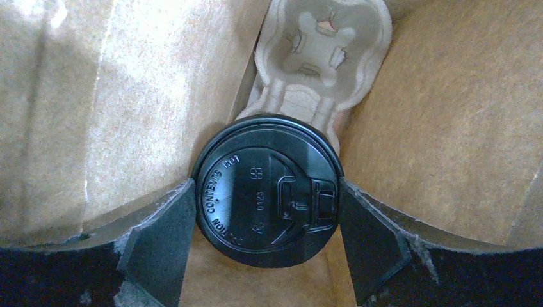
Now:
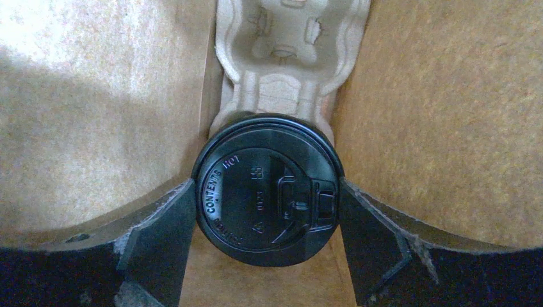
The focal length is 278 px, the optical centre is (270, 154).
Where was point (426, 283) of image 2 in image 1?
on the gripper
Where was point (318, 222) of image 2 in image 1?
moved
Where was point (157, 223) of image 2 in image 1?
on the gripper
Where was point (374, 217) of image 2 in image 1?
on the gripper
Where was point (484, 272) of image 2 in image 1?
on the gripper
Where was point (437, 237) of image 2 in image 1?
on the gripper
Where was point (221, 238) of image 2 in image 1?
moved
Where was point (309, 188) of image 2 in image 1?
moved
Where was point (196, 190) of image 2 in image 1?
on the gripper
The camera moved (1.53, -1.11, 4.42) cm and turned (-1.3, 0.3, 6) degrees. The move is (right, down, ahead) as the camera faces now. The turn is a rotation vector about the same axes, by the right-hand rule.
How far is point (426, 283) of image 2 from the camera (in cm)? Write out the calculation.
In image 1: it moves with the camera, so can't triangulate
Estimated depth: about 5.2 cm
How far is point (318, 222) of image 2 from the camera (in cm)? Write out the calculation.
In image 1: it moved, so can't triangulate
Estimated depth: about 13.8 cm
